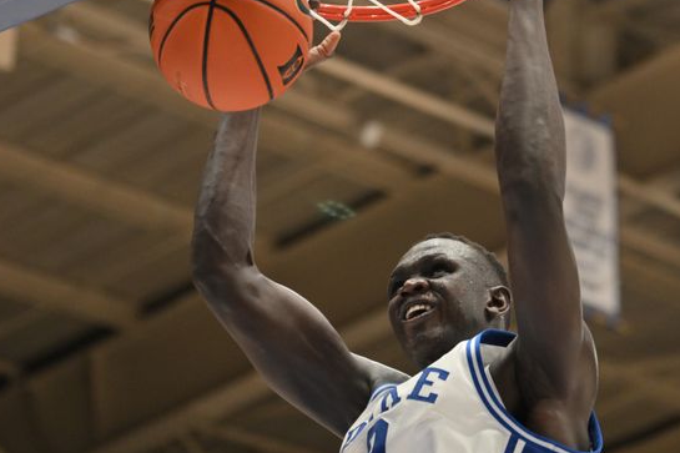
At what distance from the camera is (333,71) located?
14.2 m

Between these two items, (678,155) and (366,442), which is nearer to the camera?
(366,442)

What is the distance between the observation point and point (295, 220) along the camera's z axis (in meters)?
16.7

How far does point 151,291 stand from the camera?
17552 mm

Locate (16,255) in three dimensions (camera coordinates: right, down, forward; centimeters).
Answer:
(-275, 24, 1689)

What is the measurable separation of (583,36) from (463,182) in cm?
155

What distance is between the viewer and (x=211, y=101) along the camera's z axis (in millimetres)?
4664

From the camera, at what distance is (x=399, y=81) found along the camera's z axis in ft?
51.2

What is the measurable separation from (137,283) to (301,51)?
1288 centimetres

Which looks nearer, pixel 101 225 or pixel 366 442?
pixel 366 442

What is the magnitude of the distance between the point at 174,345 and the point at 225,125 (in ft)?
39.7

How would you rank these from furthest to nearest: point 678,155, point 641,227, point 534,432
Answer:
1. point 641,227
2. point 678,155
3. point 534,432

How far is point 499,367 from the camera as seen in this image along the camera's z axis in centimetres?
421

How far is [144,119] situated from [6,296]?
3.06 m

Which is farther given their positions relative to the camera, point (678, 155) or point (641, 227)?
point (641, 227)

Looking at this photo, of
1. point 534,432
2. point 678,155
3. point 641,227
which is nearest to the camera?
point 534,432

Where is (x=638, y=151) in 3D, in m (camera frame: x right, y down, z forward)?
(2.23, -0.56, 14.75)

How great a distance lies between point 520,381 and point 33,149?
459 inches

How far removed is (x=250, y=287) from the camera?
4866 millimetres

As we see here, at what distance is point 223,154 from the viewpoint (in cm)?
505

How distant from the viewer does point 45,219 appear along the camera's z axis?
16.5 meters

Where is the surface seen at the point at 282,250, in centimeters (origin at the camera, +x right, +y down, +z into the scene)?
(-48, 20, 1653)

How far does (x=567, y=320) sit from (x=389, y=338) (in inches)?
547
